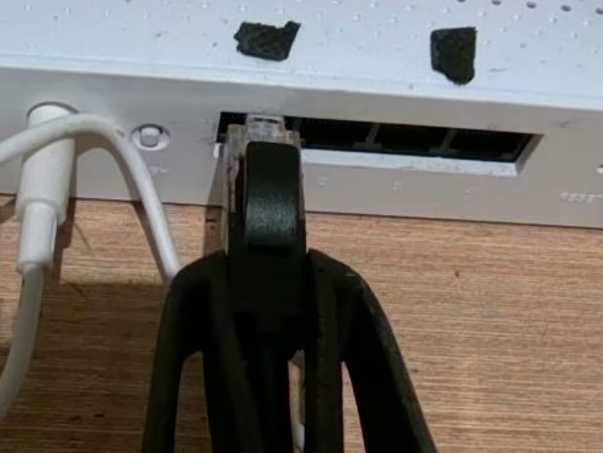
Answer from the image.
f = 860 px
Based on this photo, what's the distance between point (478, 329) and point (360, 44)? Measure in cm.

approx. 5.5 cm

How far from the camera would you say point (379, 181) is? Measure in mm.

approx. 160 mm

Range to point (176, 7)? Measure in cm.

approx. 14.1 cm

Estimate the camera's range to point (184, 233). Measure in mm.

approx. 159 mm

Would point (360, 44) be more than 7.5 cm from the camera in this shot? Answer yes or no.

yes

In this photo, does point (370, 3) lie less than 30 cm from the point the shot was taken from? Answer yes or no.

yes

